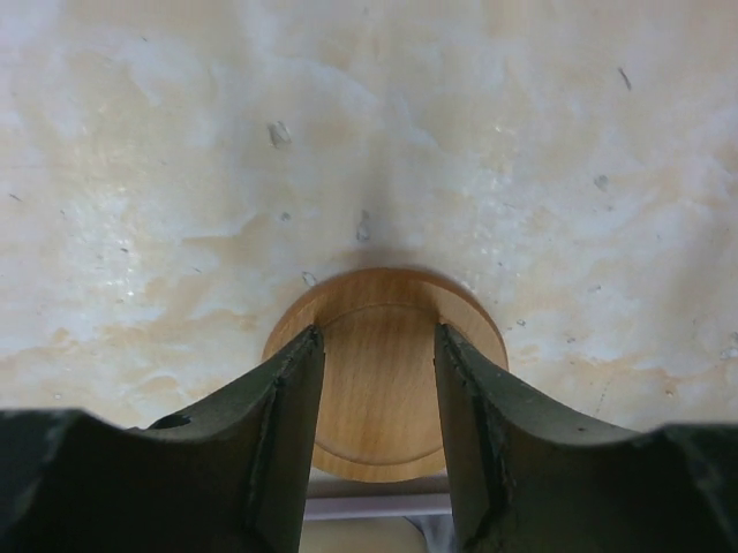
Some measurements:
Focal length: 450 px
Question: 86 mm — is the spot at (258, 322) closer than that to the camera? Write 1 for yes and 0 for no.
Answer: 0

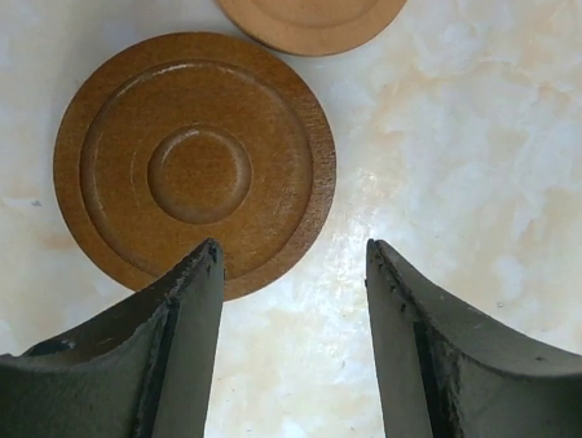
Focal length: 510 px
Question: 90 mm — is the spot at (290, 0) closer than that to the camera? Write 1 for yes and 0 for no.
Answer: 0

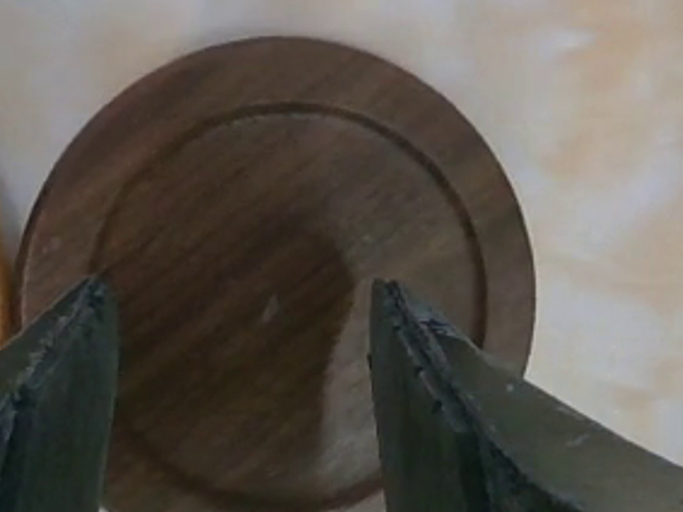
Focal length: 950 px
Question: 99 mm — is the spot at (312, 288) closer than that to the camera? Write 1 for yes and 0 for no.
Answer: 0

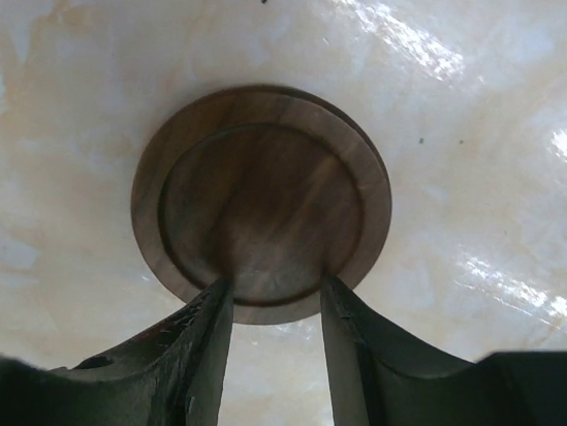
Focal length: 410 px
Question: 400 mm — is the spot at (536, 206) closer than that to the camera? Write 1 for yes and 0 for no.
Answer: 1

